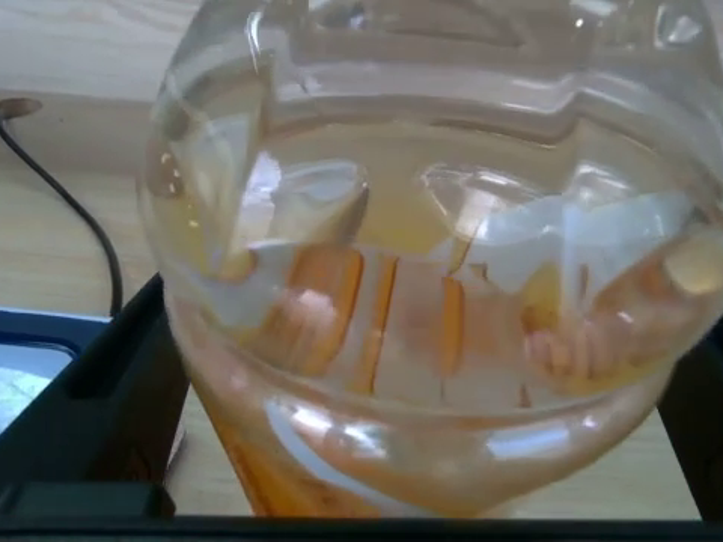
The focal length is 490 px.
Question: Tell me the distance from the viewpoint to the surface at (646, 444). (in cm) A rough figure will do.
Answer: Roughly 22 centimeters.

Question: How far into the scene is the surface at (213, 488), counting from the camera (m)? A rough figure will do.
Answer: I'd estimate 0.20 meters.

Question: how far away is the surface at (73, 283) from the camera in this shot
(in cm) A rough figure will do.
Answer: Close to 29 centimeters.

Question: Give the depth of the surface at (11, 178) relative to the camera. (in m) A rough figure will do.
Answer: Roughly 0.38 meters.

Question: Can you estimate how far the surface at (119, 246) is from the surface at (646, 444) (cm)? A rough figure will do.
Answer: My estimate is 31 centimeters.

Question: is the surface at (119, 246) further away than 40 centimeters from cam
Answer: no

